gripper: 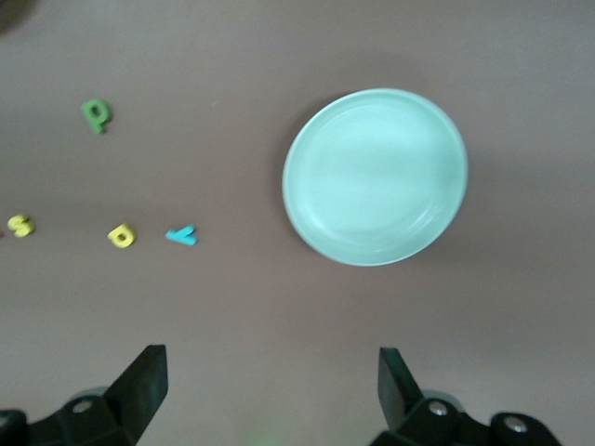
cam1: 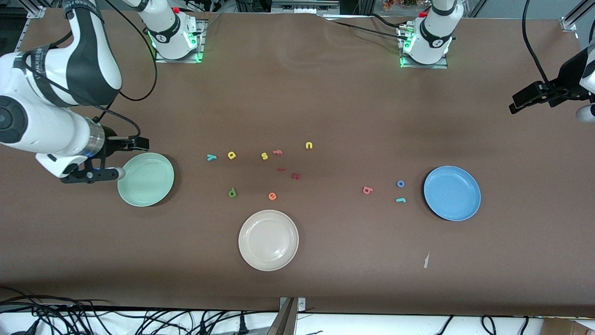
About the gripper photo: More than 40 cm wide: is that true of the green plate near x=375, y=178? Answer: Nope
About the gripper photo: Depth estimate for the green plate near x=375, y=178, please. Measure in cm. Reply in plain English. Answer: It's about 41.1 cm away.
